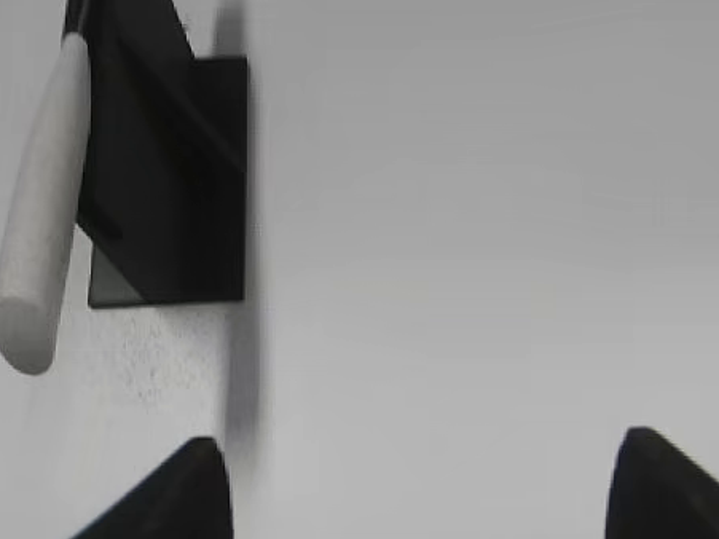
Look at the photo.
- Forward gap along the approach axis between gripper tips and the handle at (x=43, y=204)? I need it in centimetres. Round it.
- 16 centimetres
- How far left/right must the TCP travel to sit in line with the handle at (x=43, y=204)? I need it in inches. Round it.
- left 5 inches
